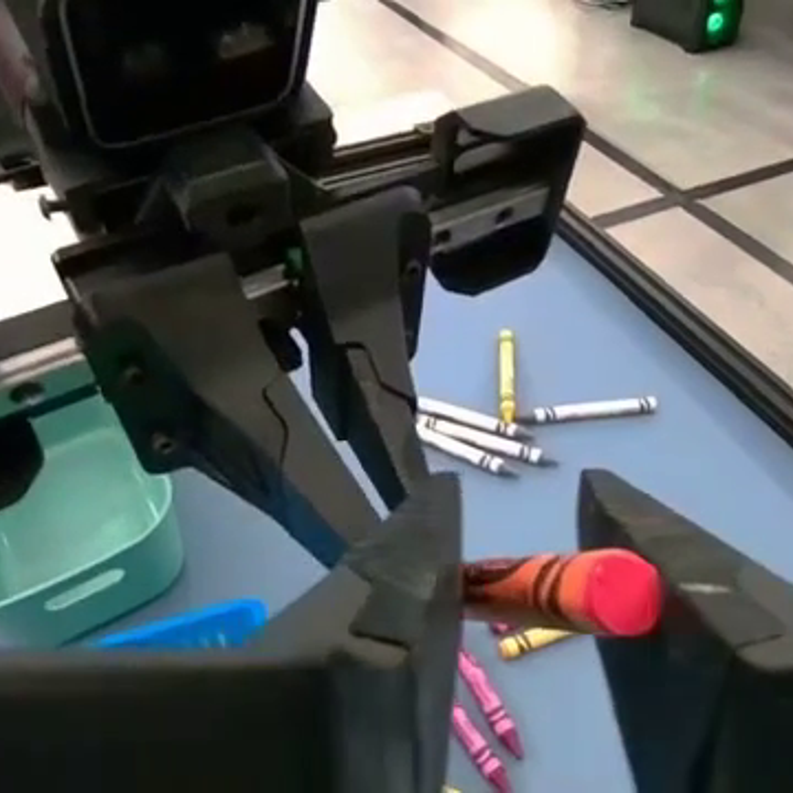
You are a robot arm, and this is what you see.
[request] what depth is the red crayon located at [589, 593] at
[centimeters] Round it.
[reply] 7 cm
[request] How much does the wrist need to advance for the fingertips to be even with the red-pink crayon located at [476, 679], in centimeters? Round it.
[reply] 16 cm
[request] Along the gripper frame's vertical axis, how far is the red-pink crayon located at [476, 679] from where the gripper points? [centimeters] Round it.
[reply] 18 cm down
